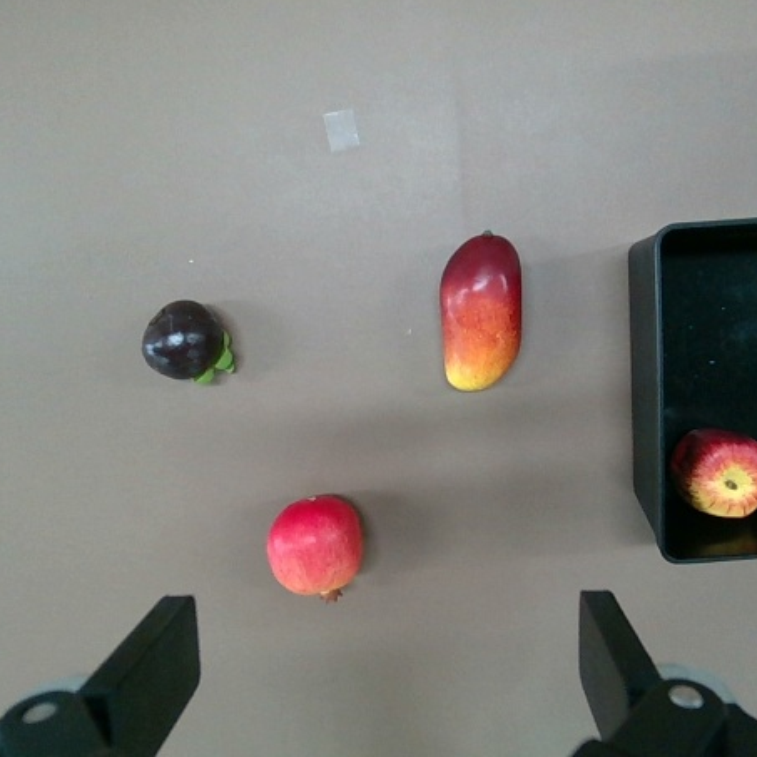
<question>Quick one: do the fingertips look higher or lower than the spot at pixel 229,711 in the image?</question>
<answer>Higher.</answer>
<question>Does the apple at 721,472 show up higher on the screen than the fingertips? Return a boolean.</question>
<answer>True.</answer>
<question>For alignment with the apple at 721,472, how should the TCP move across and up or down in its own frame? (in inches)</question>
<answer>9.0 inches right / 1.9 inches down.</answer>
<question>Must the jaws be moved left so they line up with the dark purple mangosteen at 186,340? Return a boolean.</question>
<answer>True</answer>
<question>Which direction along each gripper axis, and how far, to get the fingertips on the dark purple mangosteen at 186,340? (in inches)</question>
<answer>7.0 inches left / 2.0 inches up / 13.1 inches forward.</answer>
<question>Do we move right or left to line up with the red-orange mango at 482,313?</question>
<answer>Right.</answer>
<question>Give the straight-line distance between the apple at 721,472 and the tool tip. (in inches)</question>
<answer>15.6 inches.</answer>
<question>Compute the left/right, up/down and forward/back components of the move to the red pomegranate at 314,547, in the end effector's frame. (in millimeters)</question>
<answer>82 millimeters left / 110 millimeters down / 328 millimeters forward.</answer>
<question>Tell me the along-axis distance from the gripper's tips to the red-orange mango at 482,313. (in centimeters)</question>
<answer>32.2 centimeters.</answer>
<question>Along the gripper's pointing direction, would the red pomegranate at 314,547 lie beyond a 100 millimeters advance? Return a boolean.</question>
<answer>True</answer>
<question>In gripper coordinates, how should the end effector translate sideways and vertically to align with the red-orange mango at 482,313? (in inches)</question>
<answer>1.8 inches right / 2.8 inches up.</answer>
